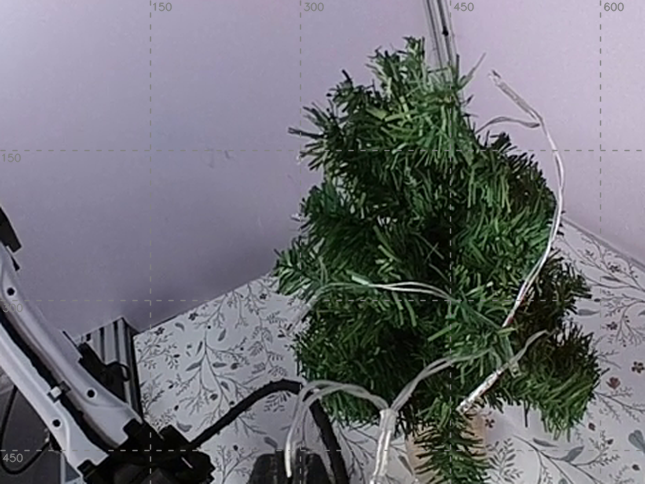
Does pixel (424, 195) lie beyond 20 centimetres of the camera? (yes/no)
yes
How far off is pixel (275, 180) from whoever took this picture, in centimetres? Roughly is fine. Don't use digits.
eighty centimetres
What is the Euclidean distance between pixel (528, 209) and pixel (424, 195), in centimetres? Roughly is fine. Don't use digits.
six centimetres
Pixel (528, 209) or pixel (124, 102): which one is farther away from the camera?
pixel (124, 102)
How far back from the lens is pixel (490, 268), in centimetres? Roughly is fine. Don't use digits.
twenty-four centimetres
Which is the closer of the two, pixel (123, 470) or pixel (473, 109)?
pixel (123, 470)
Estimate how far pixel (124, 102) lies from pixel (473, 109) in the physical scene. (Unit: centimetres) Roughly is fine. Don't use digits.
sixty-two centimetres
